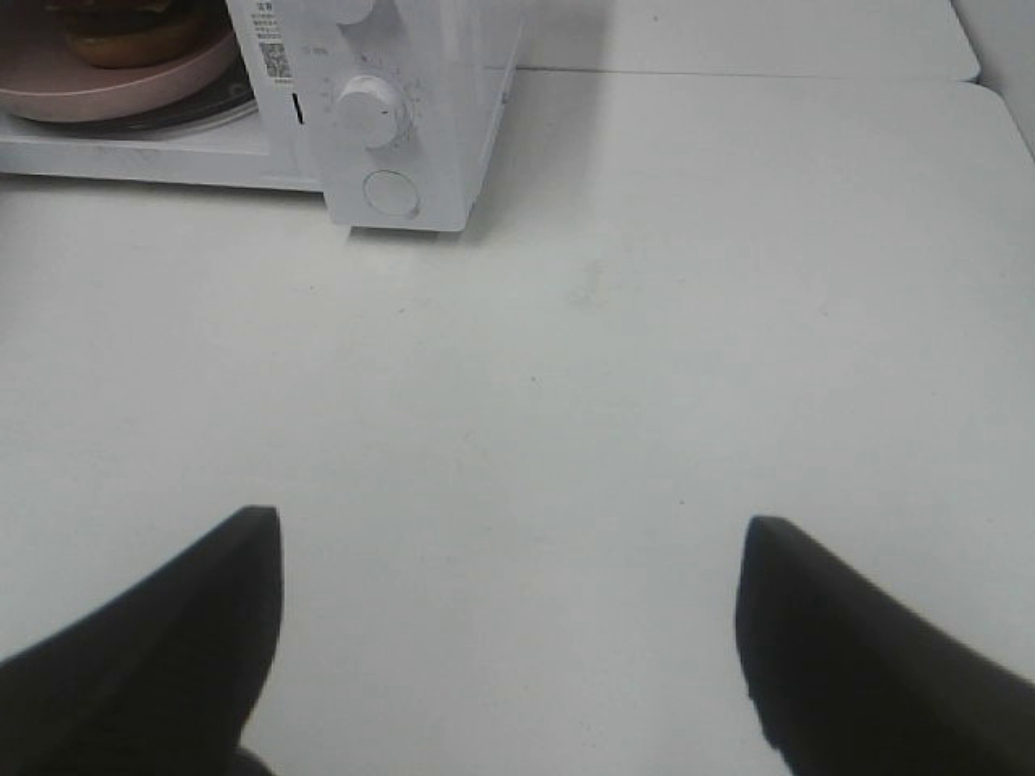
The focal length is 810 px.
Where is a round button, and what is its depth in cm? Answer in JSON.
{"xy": [390, 193], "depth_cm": 51.3}
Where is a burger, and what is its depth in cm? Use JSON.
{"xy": [114, 33], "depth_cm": 60.1}
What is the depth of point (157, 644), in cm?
7.8
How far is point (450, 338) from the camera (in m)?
0.48
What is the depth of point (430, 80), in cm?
45.1
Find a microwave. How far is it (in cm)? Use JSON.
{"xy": [364, 104], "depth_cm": 45.2}
